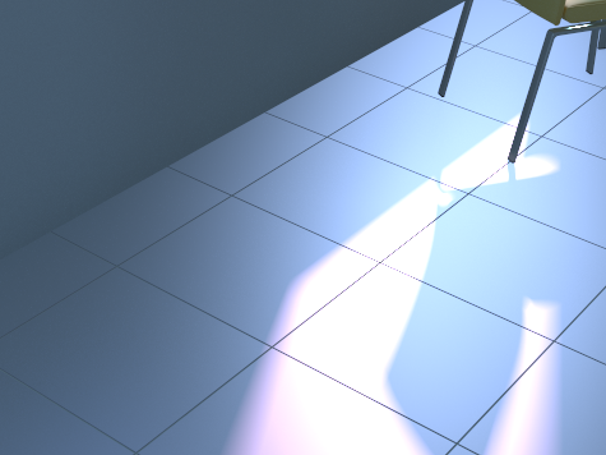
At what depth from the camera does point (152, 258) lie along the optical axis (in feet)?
7.38

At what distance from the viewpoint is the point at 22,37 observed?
6.78 ft

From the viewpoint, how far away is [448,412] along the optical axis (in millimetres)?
1913

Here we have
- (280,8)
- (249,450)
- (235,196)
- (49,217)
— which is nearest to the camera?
(249,450)

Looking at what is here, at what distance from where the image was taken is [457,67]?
10.1 feet

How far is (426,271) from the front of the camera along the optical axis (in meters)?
2.26

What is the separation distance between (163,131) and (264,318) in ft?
1.96

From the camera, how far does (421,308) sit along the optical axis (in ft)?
7.08

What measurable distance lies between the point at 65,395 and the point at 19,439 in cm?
12

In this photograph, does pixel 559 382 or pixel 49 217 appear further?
pixel 49 217

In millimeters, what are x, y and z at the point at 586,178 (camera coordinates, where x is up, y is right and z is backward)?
(111, 648, -2604)

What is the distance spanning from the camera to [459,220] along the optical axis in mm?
2426

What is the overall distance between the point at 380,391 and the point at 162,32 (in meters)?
0.92

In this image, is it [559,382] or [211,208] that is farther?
[211,208]

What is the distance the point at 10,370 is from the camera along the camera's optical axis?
195 centimetres

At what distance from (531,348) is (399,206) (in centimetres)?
52

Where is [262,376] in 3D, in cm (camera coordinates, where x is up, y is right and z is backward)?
(-26, -7, -197)

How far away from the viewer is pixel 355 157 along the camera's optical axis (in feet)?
8.63

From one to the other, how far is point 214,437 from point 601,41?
6.18 ft

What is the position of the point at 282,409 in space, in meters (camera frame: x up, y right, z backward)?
(-0.31, -0.03, -1.90)

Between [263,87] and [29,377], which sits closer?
[29,377]

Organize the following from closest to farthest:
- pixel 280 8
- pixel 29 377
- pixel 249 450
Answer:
1. pixel 249 450
2. pixel 29 377
3. pixel 280 8

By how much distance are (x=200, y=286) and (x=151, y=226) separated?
236 millimetres
